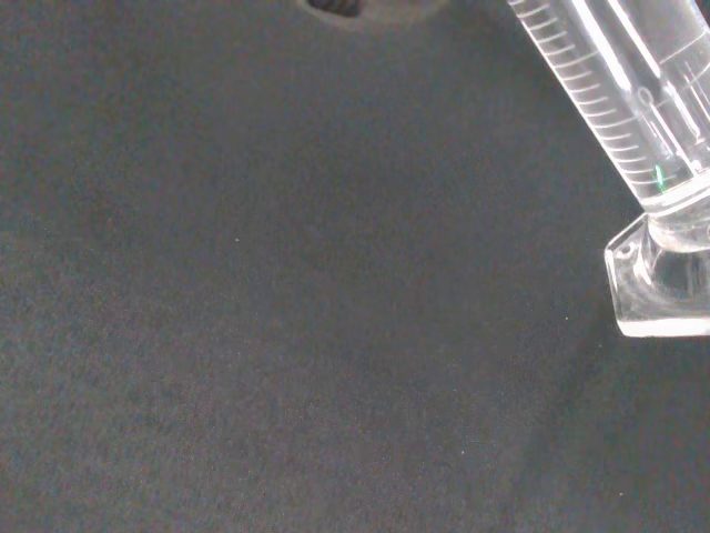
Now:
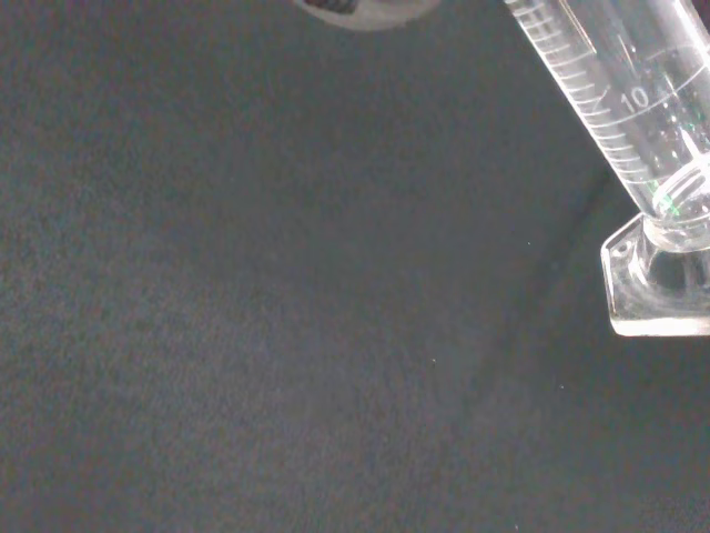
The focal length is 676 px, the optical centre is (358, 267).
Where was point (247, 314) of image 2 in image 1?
[250, 388]
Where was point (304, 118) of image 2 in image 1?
[314, 181]
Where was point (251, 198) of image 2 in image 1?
[257, 261]
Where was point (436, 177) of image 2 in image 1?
[457, 244]
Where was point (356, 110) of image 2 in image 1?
[369, 174]
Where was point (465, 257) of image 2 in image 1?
[494, 332]
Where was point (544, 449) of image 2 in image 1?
out of view
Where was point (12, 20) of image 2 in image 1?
[31, 86]
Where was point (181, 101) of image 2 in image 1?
[189, 163]
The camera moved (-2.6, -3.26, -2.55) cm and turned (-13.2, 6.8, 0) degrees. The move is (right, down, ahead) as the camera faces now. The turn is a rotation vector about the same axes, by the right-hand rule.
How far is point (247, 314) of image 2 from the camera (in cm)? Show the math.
Same point in image 1: (250, 388)
Lens distortion: small
Without the rotation = (250, 388) rotated by (13.2, -6.8, 0) degrees = (168, 232)
Parallax in y = 232 - 314 = -82 px
Pixels from centre = 232 - 267 = -35 px
Depth = (focal length · move down - pixels from centre · move ahead) / parallax = (676 · (-3.26) - (-35) · (-2.55)) / (-82) = (-2203.76 - 89.25) / (-82) = -2293.01 / (-82) = 28.0 cm
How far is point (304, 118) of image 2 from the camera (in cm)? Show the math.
Same point in image 1: (314, 181)
Lens distortion: small
Without the rotation = (314, 181) rotated by (13.2, -6.8, 0) degrees = (227, 12)
Parallax in y = 12 - 118 = -106 px
Pixels from centre = 12 - 267 = -255 px
Depth = (focal length · move down - pixels from centre · move ahead) / parallax = (676 · (-3.26) - (-255) · (-2.55)) / (-106) = (-2203.76 - 650.25) / (-106) = -2854.01 / (-106) = 26.9 cm
